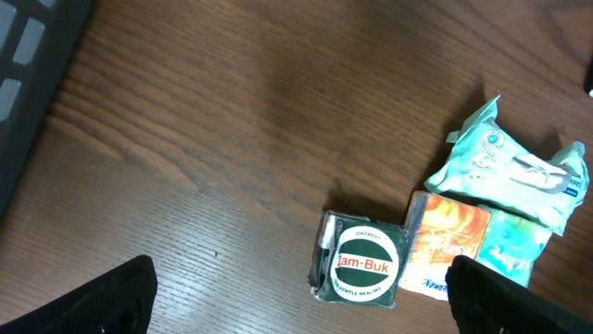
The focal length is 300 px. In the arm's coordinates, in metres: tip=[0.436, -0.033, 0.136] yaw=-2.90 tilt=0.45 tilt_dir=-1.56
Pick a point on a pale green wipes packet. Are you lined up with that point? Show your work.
Pale green wipes packet: at (493, 172)
Where the gripper would land: (277, 206)
Gap right in the picture ~ 0.151 m
Gap up in the picture ~ 0.030 m
Picture right, in the arm's axes = (cos(yaw), sin(yaw)) = (cos(-2.90), sin(-2.90)) = (-0.971, -0.239)
Picture up, in the arm's axes = (-sin(yaw), cos(yaw)) = (0.239, -0.971)
Move = gap right * picture right + gap up * picture up = 0.151 * (-0.971, -0.239) + 0.030 * (0.239, -0.971) = (-0.139, -0.065) m
Target = tip + move = (0.436, -0.033) + (-0.139, -0.065) = (0.297, -0.098) m
Distance to move = sqrt((-0.139)**2 + (-0.065)**2) = 0.153 m
Lined up (within 0.02 m)? 0.153 >= 0.02, so no
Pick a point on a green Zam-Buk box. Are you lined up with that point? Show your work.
Green Zam-Buk box: at (359, 254)
Where the gripper would land: (277, 206)
Gap right in the picture ~ 0.058 m
Gap up in the picture ~ -0.030 m
Picture right, in the arm's axes = (cos(yaw), sin(yaw)) = (cos(-2.90), sin(-2.90)) = (-0.971, -0.239)
Picture up, in the arm's axes = (-sin(yaw), cos(yaw)) = (0.239, -0.971)
Move = gap right * picture right + gap up * picture up = 0.058 * (-0.971, -0.239) + (-0.030) * (0.239, -0.971) = (-0.063, 0.015) m
Target = tip + move = (0.436, -0.033) + (-0.063, 0.015) = (0.373, -0.018) m
Distance to move = sqrt((-0.063)**2 + 0.015**2) = 0.065 m
Lined up (within 0.02 m)? 0.065 >= 0.02, so no
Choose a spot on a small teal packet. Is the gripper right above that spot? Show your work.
Small teal packet: at (515, 237)
Where the gripper would land: (277, 206)
Gap right in the picture ~ 0.174 m
Gap up in the picture ~ -0.018 m
Picture right, in the arm's axes = (cos(yaw), sin(yaw)) = (cos(-2.90), sin(-2.90)) = (-0.971, -0.239)
Picture up, in the arm's axes = (-sin(yaw), cos(yaw)) = (0.239, -0.971)
Move = gap right * picture right + gap up * picture up = 0.174 * (-0.971, -0.239) + (-0.018) * (0.239, -0.971) = (-0.173, -0.024) m
Target = tip + move = (0.436, -0.033) + (-0.173, -0.024) = (0.263, -0.057) m
Distance to move = sqrt((-0.173)**2 + (-0.024)**2) = 0.175 m
Lined up (within 0.02 m)? 0.175 >= 0.02, so no
